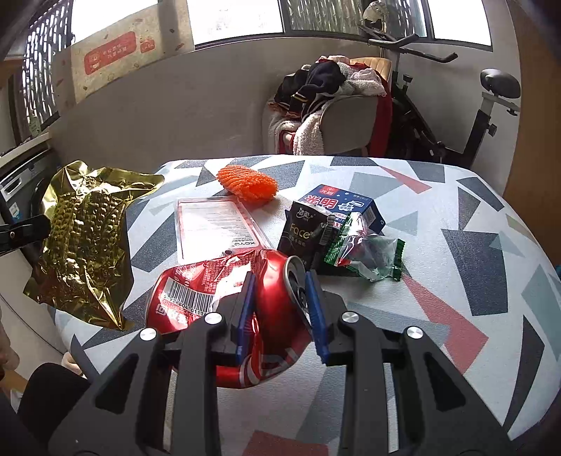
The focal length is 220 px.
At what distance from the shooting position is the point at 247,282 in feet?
0.349

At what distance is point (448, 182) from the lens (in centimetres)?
34.2

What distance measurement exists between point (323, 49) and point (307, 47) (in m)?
0.113

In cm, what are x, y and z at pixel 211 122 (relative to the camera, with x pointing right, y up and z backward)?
(-39.8, 58.9, -109.5)

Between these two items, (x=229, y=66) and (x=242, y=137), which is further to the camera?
(x=242, y=137)

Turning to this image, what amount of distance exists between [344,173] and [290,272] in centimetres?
34.6

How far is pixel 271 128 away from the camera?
3.335ft

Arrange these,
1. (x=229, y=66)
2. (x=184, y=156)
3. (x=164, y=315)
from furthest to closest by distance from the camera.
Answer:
(x=184, y=156) > (x=229, y=66) > (x=164, y=315)

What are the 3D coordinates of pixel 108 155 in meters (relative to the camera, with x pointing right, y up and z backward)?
(-1.033, 0.418, -0.938)

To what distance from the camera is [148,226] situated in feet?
1.171

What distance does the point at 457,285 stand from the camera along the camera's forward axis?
0.172 metres

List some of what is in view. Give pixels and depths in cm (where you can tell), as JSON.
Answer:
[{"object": "armchair", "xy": [346, 122], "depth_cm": 76.4}, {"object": "crushed red can", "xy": [274, 301], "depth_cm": 10.6}, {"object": "patterned table", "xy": [455, 245], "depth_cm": 21.6}, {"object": "cardboard box", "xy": [116, 59]}, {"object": "exercise bike", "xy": [483, 116]}]

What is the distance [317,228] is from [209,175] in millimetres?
378

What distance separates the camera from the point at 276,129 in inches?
39.03

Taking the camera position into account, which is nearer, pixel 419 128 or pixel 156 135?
pixel 419 128

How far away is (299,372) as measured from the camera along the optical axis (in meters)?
0.145

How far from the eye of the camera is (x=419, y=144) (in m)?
0.846

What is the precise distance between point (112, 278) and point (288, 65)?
1.347m
